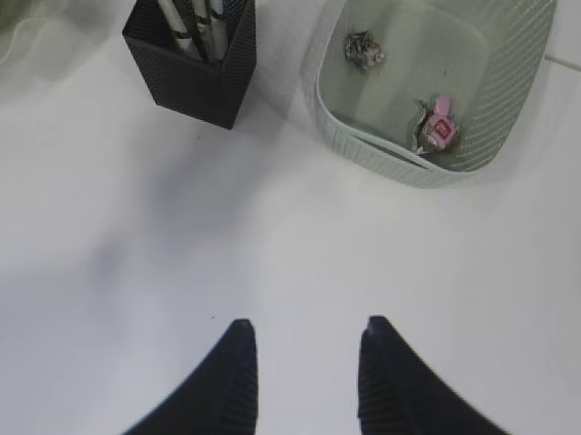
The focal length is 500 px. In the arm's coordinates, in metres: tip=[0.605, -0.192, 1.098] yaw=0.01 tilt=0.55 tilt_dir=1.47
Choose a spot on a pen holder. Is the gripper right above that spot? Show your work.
Pen holder: at (202, 91)
Spot straight below the gripper: (274, 299)
Error right in the image ≈ -0.057 m
Error up in the image ≈ 0.163 m
Image right, in the arm's axes = (cos(yaw), sin(yaw)) = (cos(0.01), sin(0.01)) = (1.000, 0.010)
Image up, in the arm's axes = (-sin(yaw), cos(yaw)) = (-0.010, 1.000)
Move = error right × image right + error up × image up = -0.057 × (1.000, 0.010) + 0.163 × (-0.010, 1.000) = (-0.059, 0.162) m
Goal = tip + move = (0.605, -0.192) + (-0.059, 0.162) = (0.546, -0.030) m
Length of the move = √((-0.059)² + 0.162²) = 0.172 m
Lined up (within 0.02 m)? 0.172 ≥ 0.02, so no
